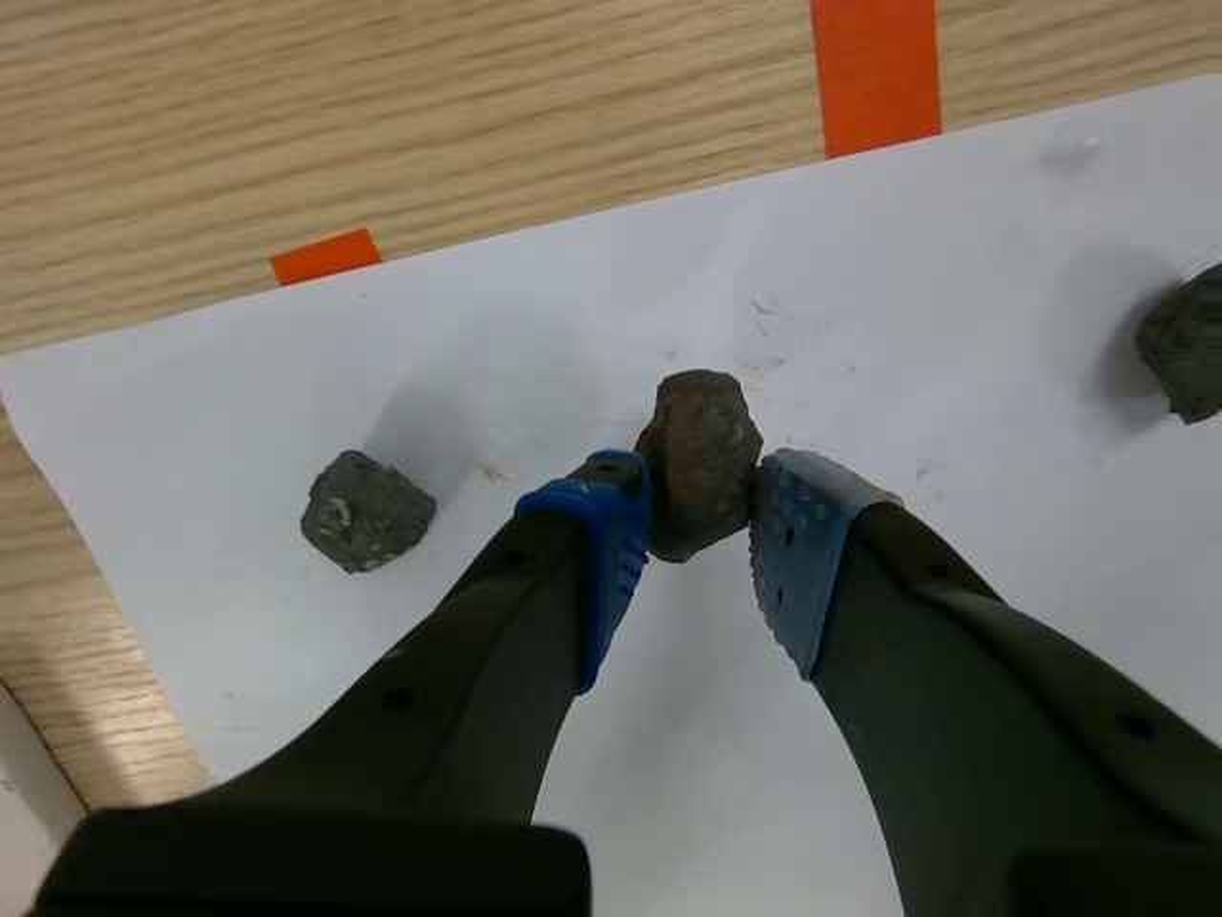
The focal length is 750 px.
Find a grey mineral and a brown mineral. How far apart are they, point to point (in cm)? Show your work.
Grey mineral: pixel (367, 509), depth ≈ 13.5 cm
Brown mineral: pixel (701, 457), depth ≈ 13.5 cm
Offset across the image ≈ 6.1 cm
Depth offset = 13.5 - 13.5 = 0.0 cm
Total distance = √(offset across the image² + depth offset²) = √(6.1² + 0.0²) = 6.1 cm
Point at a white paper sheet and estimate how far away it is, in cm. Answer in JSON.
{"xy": [993, 268], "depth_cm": 13.8}
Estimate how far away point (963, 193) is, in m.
0.133
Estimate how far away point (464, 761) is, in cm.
7.5
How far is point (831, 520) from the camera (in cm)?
11.3
